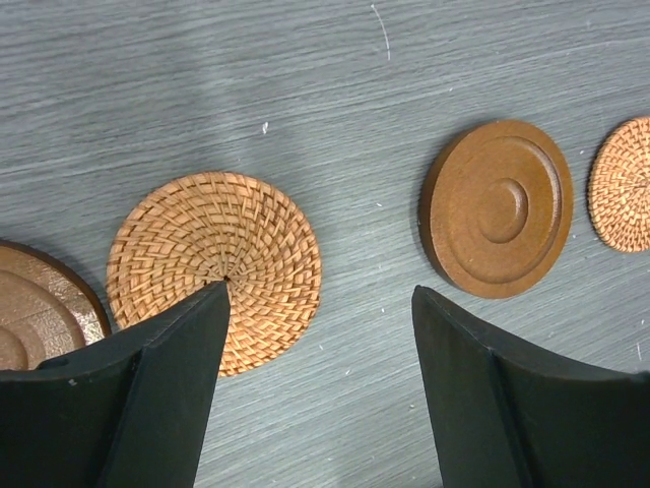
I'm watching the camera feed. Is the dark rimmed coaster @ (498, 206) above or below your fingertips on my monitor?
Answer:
above
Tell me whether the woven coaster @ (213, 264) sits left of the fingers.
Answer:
yes
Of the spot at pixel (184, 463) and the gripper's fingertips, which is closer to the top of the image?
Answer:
the gripper's fingertips
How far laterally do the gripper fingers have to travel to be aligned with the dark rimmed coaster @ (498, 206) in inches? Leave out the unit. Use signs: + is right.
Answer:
4.3
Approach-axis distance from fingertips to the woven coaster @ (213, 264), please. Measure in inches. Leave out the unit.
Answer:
1.5
